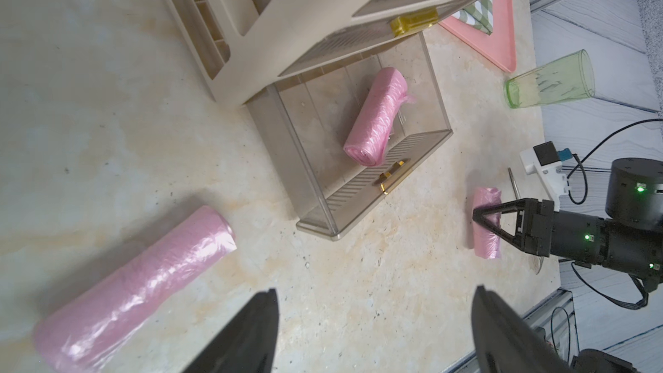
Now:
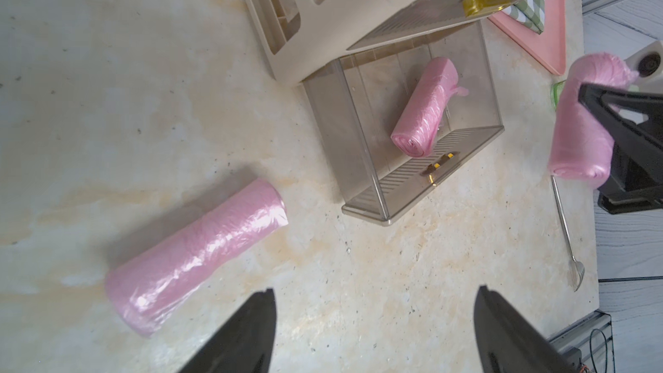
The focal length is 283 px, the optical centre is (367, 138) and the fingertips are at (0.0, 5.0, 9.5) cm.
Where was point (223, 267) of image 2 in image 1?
[171, 299]
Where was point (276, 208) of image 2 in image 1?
[222, 235]
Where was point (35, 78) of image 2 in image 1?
out of view
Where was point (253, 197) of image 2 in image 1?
[197, 226]
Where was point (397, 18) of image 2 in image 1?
[318, 48]
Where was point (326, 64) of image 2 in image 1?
[261, 89]
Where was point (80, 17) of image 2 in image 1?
out of view
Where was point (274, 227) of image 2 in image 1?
[222, 253]
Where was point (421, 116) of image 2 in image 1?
[371, 127]
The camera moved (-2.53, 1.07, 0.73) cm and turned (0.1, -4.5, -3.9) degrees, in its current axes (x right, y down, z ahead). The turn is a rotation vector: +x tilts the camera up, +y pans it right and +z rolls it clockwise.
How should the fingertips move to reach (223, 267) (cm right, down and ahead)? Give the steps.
Match in image 1: (171, 299)
Lens distortion: small
With the camera's turn undone = (171, 299) rotated by (-0.1, 4.5, 3.9) degrees = (192, 279)
Shift in x = 192 − 223 = -31 px
Pixels from centre = 192 − 367 = -175 px
Depth = (focal length × move right − pixels from centre × move ahead) / shift = (283 × (-2.53) − (-175) × 0.73) / (-31) = (-715.99 − (-127.75)) / (-31) = -588.24 / (-31) = 19.0 cm
Right of the camera ≈ -9.7 cm
Down from the camera ≈ 8.1 cm
Offset = (right, down, depth) − fingertips = (-9.7, 8.1, 19.0) − (0.0, 5.0, 9.5) = (-9.7, 3.1, 9.5) cm
Between the fingers? no
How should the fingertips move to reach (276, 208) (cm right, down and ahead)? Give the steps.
Match in image 1: (222, 235)
Lens distortion: small
With the camera's turn undone = (222, 235) rotated by (-0.1, 4.5, 3.9) degrees = (243, 223)
Shift in x = 243 − 276 = -33 px
Pixels from centre = 243 − 367 = -124 px
Depth = (focal length × move right − pixels from centre × move ahead) / shift = (283 × (-2.53) − (-124) × 0.73) / (-33) = (-715.99 − (-90.52)) / (-33) = -625.47 / (-33) = 19.0 cm
Right of the camera ≈ -6.1 cm
Down from the camera ≈ 4.4 cm
Offset = (right, down, depth) − fingertips = (-6.1, 4.4, 19.0) − (0.0, 5.0, 9.5) = (-6.1, -0.6, 9.5) cm
Between the fingers? no
